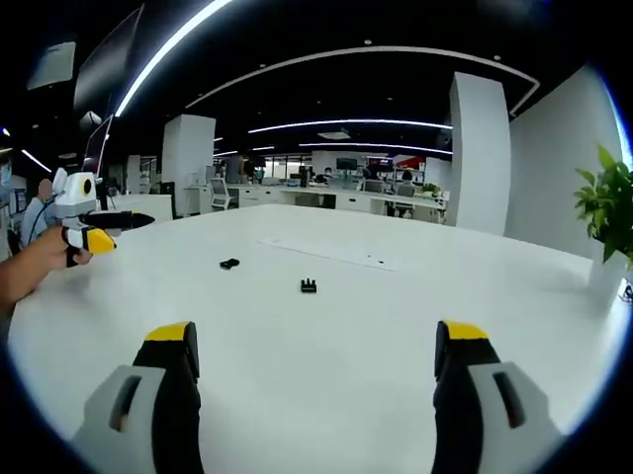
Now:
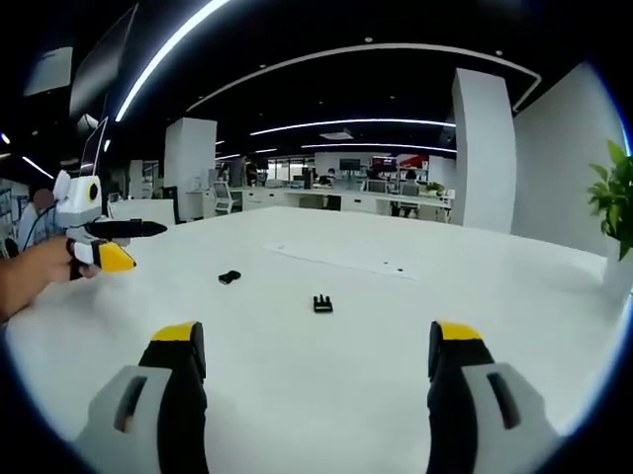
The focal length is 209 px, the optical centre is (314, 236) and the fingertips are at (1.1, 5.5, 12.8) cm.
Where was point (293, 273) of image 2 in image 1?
[286, 263]
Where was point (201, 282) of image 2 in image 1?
[201, 270]
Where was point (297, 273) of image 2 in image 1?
[290, 263]
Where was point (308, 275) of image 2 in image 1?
[300, 265]
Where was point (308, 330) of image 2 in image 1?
[301, 321]
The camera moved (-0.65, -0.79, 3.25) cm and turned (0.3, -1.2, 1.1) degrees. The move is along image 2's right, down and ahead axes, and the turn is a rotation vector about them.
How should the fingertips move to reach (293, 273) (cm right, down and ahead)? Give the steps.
Match in image 1: (286, 263)
Lens distortion: small
Corrected for the turn = (286, 263) rotated by (-0.3, 1.2, -1.1) degrees = (291, 265)
Shift in y = 265 - 273 = -8 px, too small to triangulate
Depth by eye ~ 30.0 cm
Right of the camera ~ -3.2 cm
Down from the camera ~ 5.4 cm
Offset = (right, down, depth) - fingertips = (-3.2, 5.4, 30.0) - (1.1, 5.5, 12.8) = (-4.3, -0.1, 17.2) cm
Between the fingers? no
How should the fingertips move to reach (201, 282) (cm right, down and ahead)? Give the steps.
Match in image 1: (201, 270)
Lens distortion: too large to triangulate
Depth by eye ~ 25.4 cm
Right of the camera ~ -15.8 cm
Down from the camera ~ 6.5 cm
Offset = (right, down, depth) - fingertips = (-15.8, 6.5, 25.4) - (1.1, 5.5, 12.8) = (-16.9, 1.0, 12.6) cm
Between the fingers? no
